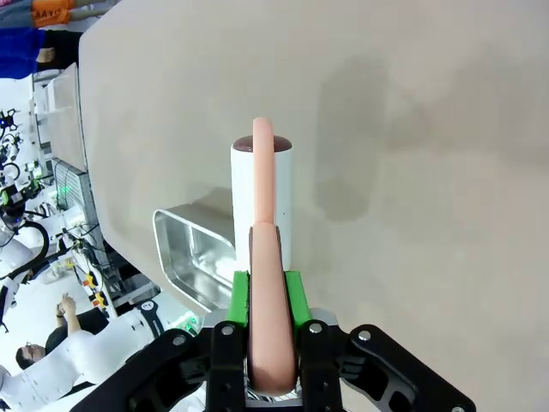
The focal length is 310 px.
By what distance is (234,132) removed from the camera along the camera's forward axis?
0.344m

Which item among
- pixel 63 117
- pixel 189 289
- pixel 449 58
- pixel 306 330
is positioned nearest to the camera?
pixel 306 330

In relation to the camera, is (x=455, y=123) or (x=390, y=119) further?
(x=390, y=119)

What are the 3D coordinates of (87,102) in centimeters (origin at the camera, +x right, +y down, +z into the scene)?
(-46.8, -27.2, 64.7)

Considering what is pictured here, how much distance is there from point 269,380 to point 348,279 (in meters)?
0.214

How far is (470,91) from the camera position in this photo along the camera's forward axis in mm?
180

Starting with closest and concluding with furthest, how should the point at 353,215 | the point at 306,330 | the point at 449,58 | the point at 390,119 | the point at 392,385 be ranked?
1. the point at 392,385
2. the point at 306,330
3. the point at 449,58
4. the point at 390,119
5. the point at 353,215

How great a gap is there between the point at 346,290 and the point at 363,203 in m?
0.096

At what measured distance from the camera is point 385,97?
22.5cm

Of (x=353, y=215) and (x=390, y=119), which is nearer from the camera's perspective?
(x=390, y=119)

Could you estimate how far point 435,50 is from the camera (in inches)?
7.34

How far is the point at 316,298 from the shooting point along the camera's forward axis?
33.7cm

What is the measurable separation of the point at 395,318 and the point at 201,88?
0.341 m

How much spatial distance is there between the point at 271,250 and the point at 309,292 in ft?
0.641

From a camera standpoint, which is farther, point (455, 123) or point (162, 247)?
point (162, 247)

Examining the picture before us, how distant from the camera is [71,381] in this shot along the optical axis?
0.595 meters

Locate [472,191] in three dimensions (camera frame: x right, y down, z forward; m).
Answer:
(0.147, -0.015, 0.201)

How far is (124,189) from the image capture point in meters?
0.606

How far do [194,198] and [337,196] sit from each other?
0.231m

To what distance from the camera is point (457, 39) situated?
17.3 cm

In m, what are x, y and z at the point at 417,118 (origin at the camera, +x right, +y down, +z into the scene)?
(0.108, -0.071, 0.214)

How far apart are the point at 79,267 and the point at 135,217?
1.932 meters

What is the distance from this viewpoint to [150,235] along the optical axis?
579 mm
